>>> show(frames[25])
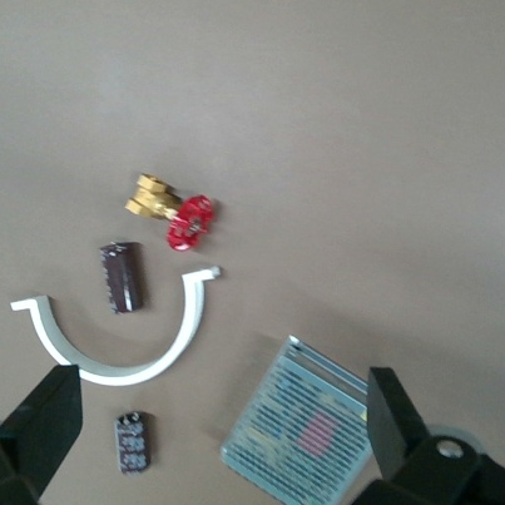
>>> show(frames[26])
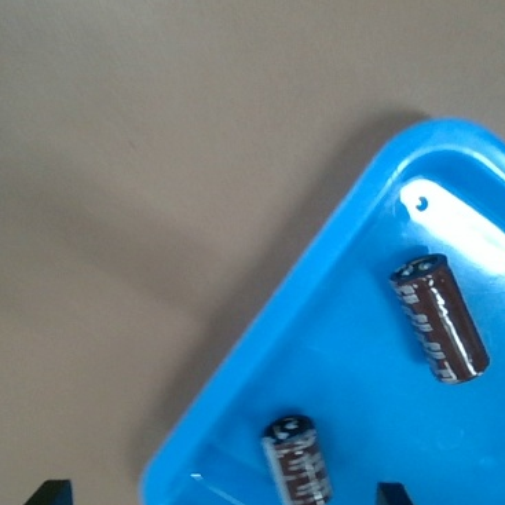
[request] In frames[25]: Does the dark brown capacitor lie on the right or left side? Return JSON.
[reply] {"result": "left"}
